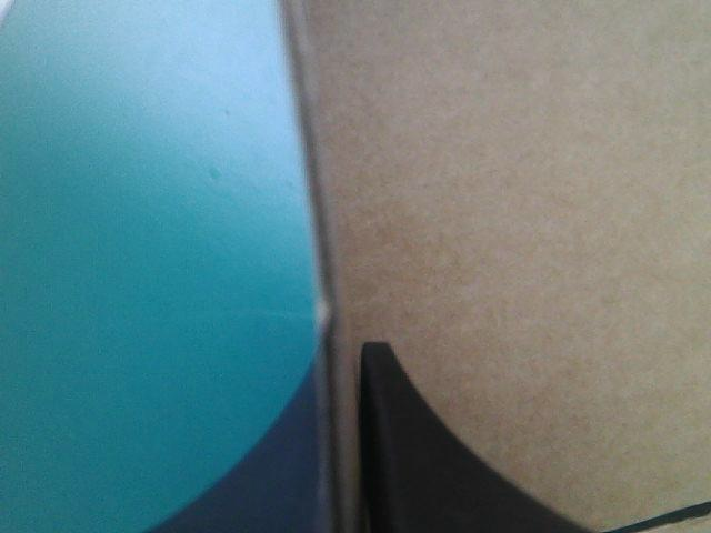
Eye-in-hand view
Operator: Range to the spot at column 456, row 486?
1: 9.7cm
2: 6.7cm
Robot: 2: 6.7cm
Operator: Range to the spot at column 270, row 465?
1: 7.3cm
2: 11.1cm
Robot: 1: 7.3cm
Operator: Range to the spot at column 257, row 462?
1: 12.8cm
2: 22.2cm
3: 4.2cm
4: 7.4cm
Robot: 4: 7.4cm
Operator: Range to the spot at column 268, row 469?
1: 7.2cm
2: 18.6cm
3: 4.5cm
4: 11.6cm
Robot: 1: 7.2cm
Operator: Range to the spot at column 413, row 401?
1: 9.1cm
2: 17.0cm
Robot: 1: 9.1cm
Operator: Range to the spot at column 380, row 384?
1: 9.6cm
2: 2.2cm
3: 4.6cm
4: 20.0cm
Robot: 1: 9.6cm
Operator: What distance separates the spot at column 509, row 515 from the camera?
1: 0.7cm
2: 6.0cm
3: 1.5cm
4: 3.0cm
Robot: 2: 6.0cm
